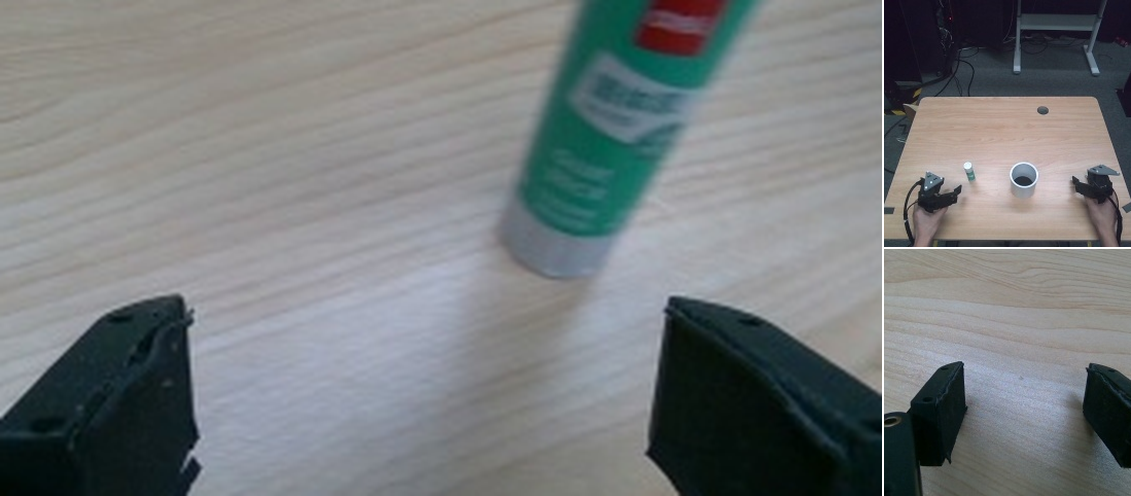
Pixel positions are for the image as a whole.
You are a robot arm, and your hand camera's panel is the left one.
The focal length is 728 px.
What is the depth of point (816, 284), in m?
0.16
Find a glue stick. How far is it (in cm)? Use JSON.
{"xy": [623, 95], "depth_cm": 11.6}
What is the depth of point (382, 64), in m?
0.19
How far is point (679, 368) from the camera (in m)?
0.09
